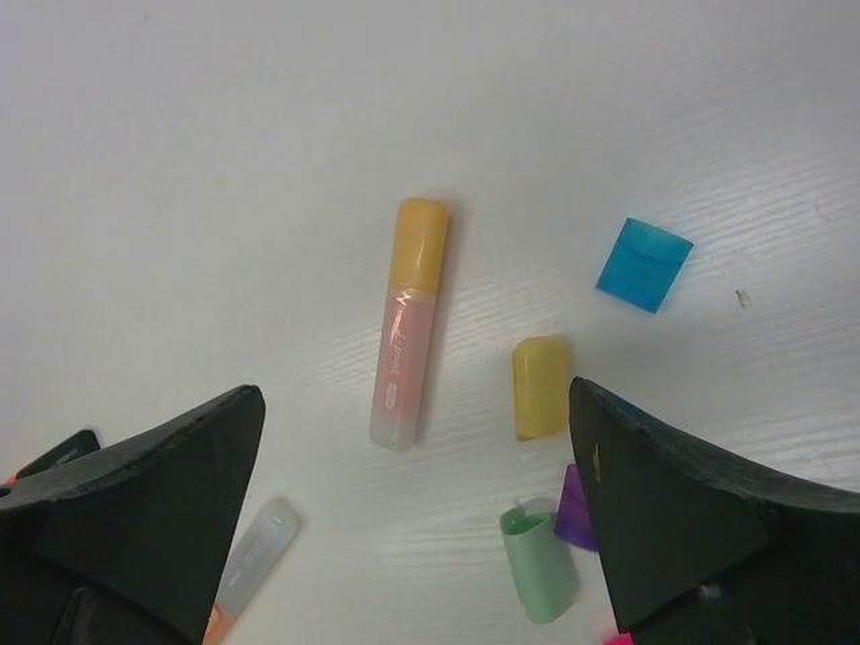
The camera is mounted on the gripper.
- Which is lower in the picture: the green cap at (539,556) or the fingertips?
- The green cap at (539,556)
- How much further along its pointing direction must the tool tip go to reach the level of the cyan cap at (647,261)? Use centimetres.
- 6.8 centimetres
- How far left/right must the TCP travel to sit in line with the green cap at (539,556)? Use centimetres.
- Right 4.9 centimetres
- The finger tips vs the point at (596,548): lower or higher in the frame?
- Higher
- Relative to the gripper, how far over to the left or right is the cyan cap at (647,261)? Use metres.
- Right 0.088 metres
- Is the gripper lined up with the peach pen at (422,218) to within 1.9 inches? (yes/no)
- Yes
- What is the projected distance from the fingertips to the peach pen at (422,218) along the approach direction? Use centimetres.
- 10.5 centimetres
